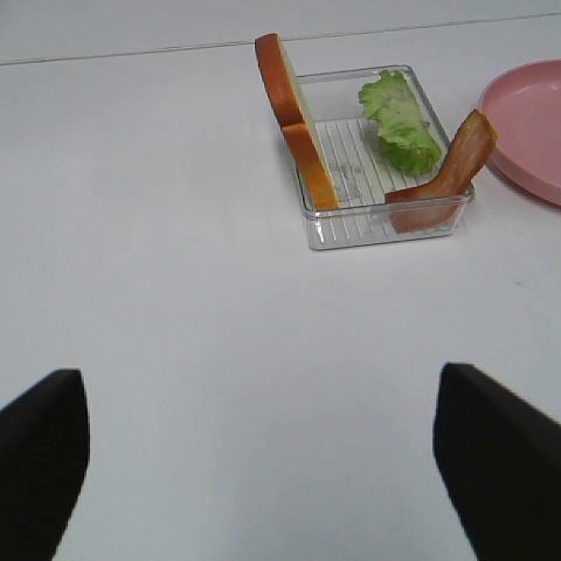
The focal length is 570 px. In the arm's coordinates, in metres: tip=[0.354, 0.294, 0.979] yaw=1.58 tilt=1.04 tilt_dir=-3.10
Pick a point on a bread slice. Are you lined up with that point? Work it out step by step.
Bread slice: pixel (299, 145)
Going straight down, the gripper lands: below the picture
Offset right in the picture ≈ 0.027 m
Offset up in the picture ≈ 0.291 m
Picture right, in the arm's axes = (cos(yaw), sin(yaw)) = (cos(1.58), sin(1.58)) = (-0.009, 1.000)
Picture up, in the arm's axes = (-sin(yaw), cos(yaw)) = (-1.000, -0.009)
Move = offset right × picture right + offset up × picture up = 0.027 × (-0.009, 1.000) + 0.291 × (-1.000, -0.009) = (-0.291, 0.024) m
Target = tip + move = (0.354, 0.294) + (-0.291, 0.024) = (0.063, 0.318) m
Distance to move = √((-0.291)² + 0.024²) = 0.292 m
Lined up (within 0.02 m)? 0.292 ≥ 0.02, so no
